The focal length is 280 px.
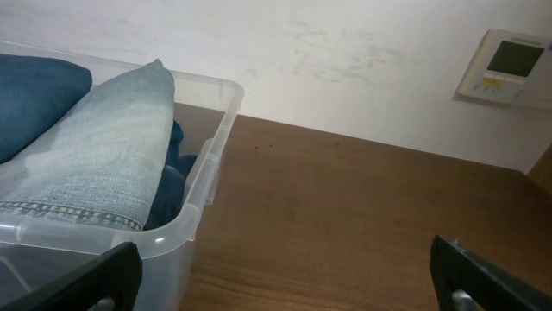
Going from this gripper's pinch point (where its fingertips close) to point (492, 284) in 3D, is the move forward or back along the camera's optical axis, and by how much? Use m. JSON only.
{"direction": "back", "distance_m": 0.029}

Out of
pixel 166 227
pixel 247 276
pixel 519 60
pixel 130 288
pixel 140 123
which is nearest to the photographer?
pixel 130 288

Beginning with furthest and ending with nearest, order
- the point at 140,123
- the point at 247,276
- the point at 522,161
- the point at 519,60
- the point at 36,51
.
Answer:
the point at 522,161, the point at 519,60, the point at 36,51, the point at 247,276, the point at 140,123

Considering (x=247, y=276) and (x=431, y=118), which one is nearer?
(x=247, y=276)

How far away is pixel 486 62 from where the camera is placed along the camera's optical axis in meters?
0.550

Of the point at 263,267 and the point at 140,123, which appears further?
the point at 263,267

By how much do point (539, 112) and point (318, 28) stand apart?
0.508 meters

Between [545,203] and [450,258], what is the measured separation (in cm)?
65.2

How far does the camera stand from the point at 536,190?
57.4cm

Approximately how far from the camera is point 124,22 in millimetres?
564

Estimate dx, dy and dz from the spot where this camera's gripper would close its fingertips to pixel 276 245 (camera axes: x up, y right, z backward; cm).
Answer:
(-7.0, 0.4, -22.6)

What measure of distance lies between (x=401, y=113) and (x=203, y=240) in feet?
1.660

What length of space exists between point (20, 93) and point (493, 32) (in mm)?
730

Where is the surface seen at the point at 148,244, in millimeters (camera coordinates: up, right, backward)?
(-43, -59, -133)

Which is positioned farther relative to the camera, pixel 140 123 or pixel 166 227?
pixel 140 123

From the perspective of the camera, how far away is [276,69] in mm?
590

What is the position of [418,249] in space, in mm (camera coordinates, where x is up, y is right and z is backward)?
(-122, 187, -358)

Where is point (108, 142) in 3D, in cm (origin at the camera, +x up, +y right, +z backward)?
(1.0, -13.6, -22.9)

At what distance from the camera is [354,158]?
21.53 inches

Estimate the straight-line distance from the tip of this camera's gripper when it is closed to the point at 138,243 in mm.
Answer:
73

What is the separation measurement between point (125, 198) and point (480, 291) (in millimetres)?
188

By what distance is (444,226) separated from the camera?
41.0 centimetres

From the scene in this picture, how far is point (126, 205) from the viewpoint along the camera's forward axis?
0.180 meters

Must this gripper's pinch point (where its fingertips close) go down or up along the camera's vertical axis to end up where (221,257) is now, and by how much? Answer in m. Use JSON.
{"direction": "down", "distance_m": 0.074}

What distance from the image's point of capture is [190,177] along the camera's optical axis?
19.9 cm

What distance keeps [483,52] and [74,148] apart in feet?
2.237

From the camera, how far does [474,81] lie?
568mm
